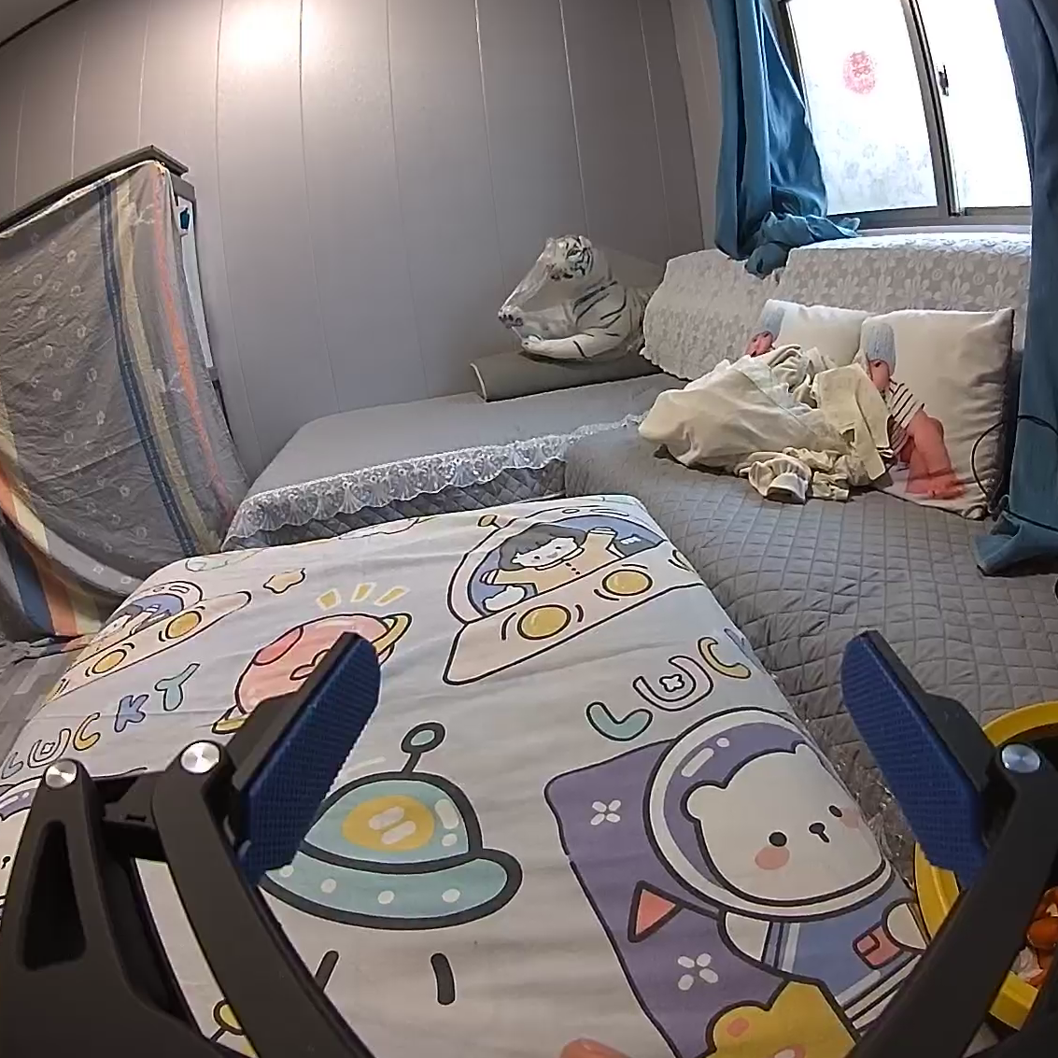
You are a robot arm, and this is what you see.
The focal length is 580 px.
Would rotating the camera to the left push the grey quilted bed cover at x=808, y=575 further from the centre of view?
[1] no
[2] yes
-> 2
Hit the grey quilted bed cover at x=808, y=575 sideways toward the nearest side edge of the frame. Which way is that, left or right?
[1] right
[2] left
-> 1
